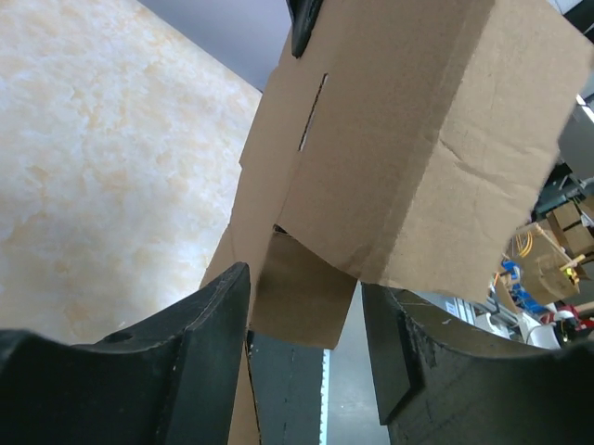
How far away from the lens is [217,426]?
0.10 m

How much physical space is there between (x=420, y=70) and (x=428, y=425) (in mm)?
82

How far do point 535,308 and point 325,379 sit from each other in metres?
3.23

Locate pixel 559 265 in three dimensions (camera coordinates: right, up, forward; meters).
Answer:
(1.839, -0.304, 2.562)

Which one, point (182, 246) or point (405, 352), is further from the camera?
point (182, 246)

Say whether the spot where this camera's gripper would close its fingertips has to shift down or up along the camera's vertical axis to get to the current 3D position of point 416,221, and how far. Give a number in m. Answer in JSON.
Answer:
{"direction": "up", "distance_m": 0.020}

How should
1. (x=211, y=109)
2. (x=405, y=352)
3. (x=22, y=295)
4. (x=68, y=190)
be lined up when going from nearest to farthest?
(x=405, y=352), (x=22, y=295), (x=68, y=190), (x=211, y=109)

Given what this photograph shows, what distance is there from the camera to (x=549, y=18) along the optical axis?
0.09 meters

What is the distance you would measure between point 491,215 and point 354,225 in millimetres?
37

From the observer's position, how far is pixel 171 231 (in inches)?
18.13

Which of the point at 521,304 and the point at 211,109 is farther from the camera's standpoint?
the point at 521,304

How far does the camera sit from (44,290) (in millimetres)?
340

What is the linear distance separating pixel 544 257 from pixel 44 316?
3090 mm

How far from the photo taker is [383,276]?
9.4cm

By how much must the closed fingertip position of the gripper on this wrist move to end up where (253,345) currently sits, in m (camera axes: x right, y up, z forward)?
(-0.061, -0.135, 0.306)

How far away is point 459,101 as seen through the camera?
0.290 feet

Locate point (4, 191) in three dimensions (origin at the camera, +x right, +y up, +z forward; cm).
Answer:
(-29.8, 3.2, 35.9)

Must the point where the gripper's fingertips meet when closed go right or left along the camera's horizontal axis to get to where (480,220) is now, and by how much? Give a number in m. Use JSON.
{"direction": "right", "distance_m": 0.047}

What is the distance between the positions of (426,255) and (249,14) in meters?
0.74

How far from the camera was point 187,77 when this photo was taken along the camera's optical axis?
63.1cm

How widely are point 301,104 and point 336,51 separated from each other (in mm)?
34

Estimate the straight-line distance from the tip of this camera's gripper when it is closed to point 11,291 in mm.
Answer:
318

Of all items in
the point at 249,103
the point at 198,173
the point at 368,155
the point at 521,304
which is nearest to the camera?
the point at 368,155

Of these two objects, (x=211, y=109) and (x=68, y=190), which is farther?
(x=211, y=109)

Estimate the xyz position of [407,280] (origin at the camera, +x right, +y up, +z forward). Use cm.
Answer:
(2.8, -1.5, 9.6)

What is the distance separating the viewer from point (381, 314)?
0.341 ft

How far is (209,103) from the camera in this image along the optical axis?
63.5cm
